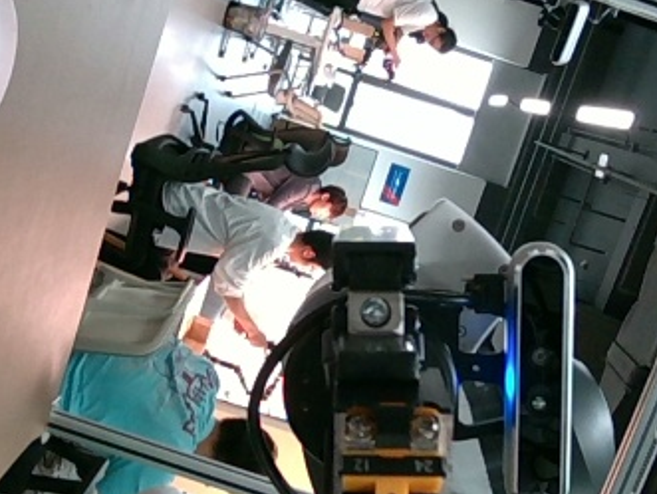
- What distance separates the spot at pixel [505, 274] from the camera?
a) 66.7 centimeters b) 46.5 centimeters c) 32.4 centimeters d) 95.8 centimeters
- c
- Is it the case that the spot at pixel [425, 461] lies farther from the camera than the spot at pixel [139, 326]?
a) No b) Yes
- a
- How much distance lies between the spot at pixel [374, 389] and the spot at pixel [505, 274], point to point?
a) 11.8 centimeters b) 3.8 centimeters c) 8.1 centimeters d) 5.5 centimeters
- c
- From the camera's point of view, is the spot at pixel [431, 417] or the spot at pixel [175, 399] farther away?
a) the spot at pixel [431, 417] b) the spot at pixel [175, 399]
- b
